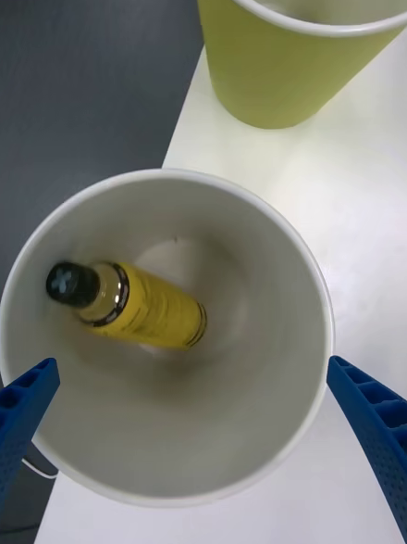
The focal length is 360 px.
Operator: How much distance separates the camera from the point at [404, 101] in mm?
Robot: 450 mm
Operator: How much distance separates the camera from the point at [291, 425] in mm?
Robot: 233 mm
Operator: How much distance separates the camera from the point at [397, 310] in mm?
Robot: 453 mm
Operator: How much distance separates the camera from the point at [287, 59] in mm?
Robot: 266 mm
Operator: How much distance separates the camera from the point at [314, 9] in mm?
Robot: 436 mm
